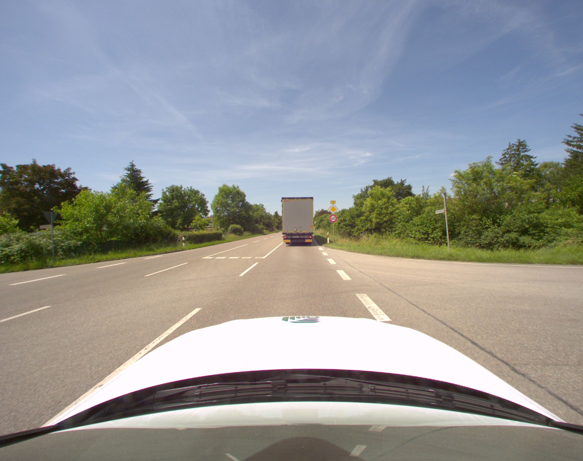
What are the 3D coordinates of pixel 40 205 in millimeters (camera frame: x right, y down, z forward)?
(-35131, -3452, 33277)

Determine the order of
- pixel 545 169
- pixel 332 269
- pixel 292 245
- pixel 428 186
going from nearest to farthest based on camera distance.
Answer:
pixel 332 269, pixel 292 245, pixel 428 186, pixel 545 169

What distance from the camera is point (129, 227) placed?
55.6ft

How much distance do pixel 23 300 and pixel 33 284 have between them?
2473 mm

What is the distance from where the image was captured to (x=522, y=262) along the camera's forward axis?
8.33 meters

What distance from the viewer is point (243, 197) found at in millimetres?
49272

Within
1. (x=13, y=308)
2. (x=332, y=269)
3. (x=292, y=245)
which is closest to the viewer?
(x=13, y=308)

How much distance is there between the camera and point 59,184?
33.9m

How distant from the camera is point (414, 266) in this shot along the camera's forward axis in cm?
839

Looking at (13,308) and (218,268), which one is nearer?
(13,308)

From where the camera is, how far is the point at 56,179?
3444cm

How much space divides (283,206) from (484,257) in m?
12.9

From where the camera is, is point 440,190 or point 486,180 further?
point 440,190

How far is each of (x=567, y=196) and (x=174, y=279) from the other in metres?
21.7

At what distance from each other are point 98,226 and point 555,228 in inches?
1044

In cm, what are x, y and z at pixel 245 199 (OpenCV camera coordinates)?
(-996, -665, 4990)

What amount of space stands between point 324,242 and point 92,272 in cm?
1515

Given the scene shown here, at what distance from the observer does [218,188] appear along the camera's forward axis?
157 ft

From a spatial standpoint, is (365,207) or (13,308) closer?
(13,308)

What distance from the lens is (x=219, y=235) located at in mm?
34320

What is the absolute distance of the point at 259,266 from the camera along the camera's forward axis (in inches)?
363

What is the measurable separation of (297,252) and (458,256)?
314 inches

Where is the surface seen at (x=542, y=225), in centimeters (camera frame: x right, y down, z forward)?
(1211, -22, 1080)
